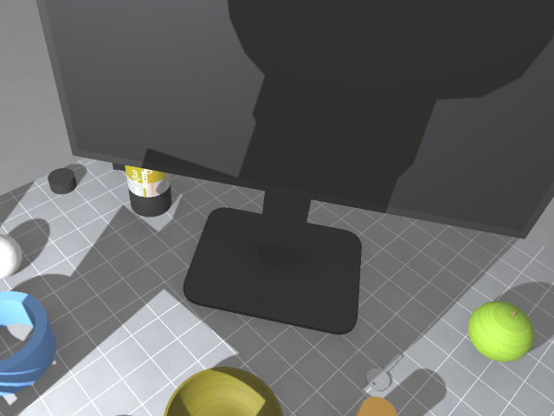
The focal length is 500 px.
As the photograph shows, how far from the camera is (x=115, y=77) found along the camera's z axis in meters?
0.502

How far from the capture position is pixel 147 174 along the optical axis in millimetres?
658

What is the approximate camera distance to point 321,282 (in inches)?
25.67

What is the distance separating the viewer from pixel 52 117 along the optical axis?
1.856 meters

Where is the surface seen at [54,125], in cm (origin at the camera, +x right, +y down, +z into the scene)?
(-82.7, -30.8, 182.5)

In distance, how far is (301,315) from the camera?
2.012 feet

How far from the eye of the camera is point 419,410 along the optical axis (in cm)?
55.6

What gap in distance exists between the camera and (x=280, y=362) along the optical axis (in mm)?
577

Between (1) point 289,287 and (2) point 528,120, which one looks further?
(1) point 289,287

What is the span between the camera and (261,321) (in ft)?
2.010

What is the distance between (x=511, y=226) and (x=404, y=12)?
269mm

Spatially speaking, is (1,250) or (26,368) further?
(1,250)

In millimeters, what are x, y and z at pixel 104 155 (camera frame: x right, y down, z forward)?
(-203, -62, 579)

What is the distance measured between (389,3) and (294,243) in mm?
319

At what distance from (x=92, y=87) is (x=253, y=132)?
0.175 metres

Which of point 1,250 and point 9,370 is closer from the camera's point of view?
point 9,370

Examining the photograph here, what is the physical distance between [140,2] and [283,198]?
26.3cm
